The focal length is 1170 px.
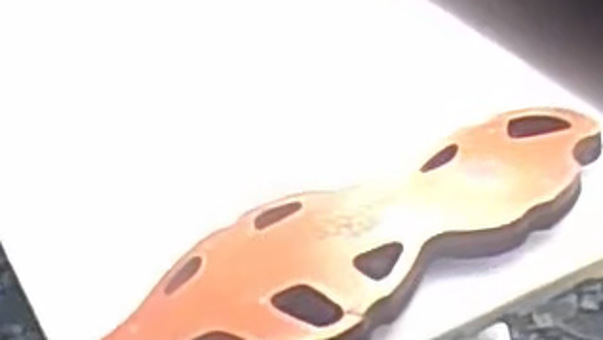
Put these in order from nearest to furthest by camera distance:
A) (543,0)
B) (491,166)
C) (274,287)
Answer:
(274,287), (491,166), (543,0)

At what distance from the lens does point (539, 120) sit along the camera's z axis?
2.360 ft

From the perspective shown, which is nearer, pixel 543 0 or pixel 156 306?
pixel 156 306

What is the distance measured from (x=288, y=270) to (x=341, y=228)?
4.9 centimetres

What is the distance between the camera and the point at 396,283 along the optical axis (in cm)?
62.9

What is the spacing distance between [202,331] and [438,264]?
0.135m

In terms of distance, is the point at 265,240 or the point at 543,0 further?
the point at 543,0

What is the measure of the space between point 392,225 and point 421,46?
1.398ft

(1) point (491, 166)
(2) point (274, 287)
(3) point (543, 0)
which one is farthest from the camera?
(3) point (543, 0)

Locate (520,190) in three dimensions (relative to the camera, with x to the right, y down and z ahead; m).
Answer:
(0.128, 0.012, 0.681)

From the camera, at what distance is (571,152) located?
0.690m

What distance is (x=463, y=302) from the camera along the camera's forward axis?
0.647 meters

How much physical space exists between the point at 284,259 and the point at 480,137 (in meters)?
0.160

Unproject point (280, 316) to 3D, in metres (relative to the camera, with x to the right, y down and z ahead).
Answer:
(-0.011, 0.077, 0.616)

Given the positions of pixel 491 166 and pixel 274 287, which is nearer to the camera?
pixel 274 287

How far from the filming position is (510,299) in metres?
0.655

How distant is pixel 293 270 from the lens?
25.21 inches

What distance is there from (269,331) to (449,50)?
48.9 centimetres

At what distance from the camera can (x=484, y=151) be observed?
2.339 feet

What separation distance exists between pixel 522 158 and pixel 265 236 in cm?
16.2

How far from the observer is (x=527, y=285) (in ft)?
2.158

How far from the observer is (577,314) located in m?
0.627

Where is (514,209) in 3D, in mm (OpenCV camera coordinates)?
(123, 23, 672)
